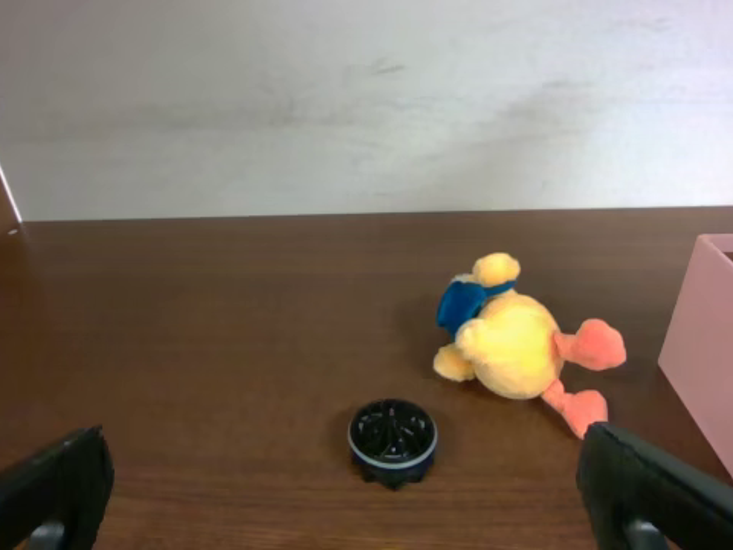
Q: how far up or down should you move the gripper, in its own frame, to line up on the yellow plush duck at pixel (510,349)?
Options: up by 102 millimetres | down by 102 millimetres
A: down by 102 millimetres
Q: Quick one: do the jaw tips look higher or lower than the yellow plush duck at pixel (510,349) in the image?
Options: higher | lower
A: lower
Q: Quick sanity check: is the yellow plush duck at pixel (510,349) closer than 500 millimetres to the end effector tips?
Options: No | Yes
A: Yes
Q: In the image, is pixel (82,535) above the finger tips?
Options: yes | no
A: no
